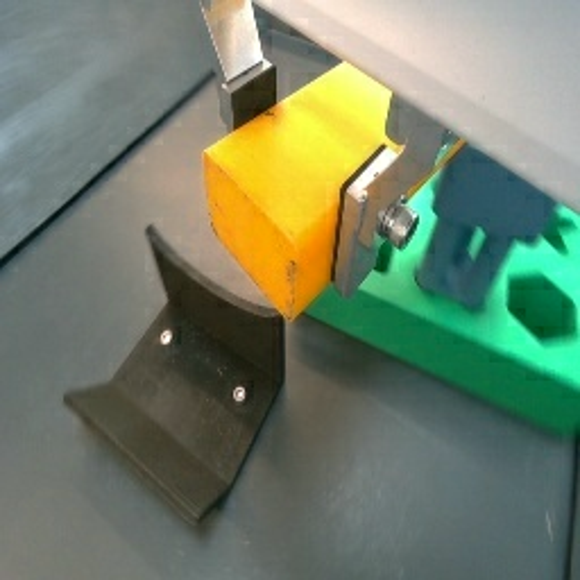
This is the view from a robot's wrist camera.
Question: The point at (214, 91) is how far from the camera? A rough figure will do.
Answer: The point at (214, 91) sits about 20 in away.

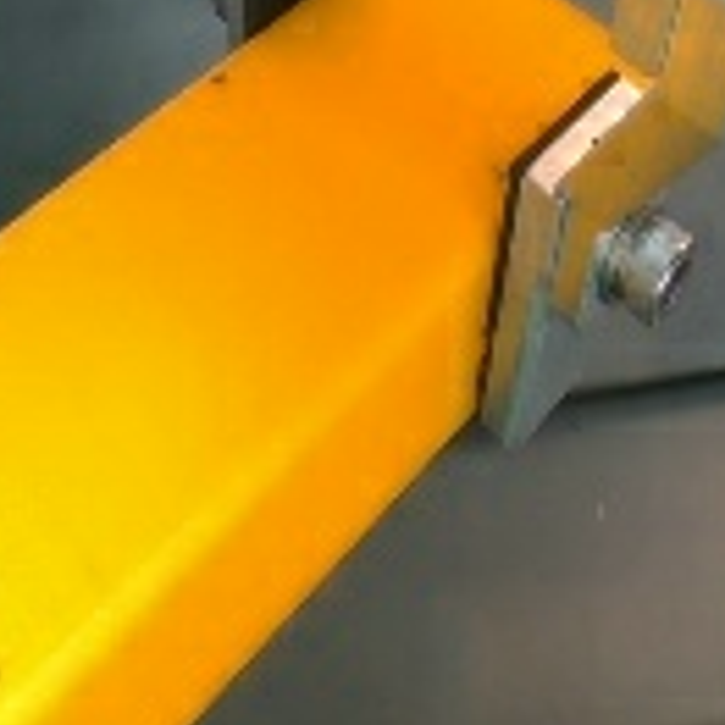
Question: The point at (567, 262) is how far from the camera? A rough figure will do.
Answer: The point at (567, 262) sits about 4 in away.

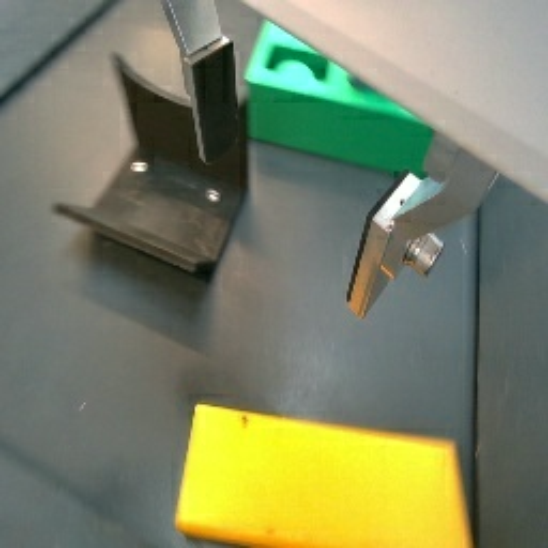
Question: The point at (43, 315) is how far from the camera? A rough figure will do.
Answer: The point at (43, 315) sits about 10 in away.

